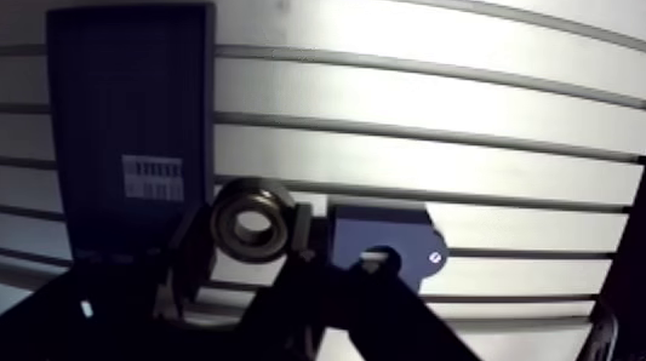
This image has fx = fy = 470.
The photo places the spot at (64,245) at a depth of 15 inches.
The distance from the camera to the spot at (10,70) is 13 inches.
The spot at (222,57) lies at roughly 13 inches from the camera.
